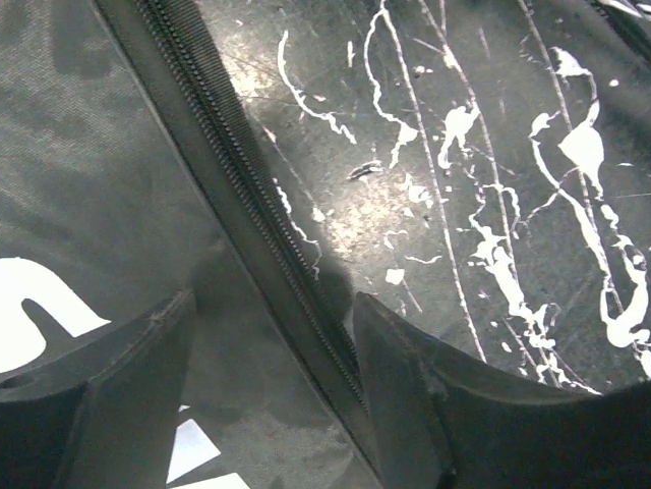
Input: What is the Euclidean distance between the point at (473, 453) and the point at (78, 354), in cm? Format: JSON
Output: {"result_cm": 7.5}
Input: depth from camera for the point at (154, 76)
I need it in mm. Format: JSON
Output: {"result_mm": 129}
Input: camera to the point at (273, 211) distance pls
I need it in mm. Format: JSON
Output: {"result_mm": 147}
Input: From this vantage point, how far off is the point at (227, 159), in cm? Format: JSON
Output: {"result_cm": 13.9}
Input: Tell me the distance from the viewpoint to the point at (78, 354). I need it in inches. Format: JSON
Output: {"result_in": 3.4}
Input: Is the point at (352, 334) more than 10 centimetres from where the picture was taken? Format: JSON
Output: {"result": true}
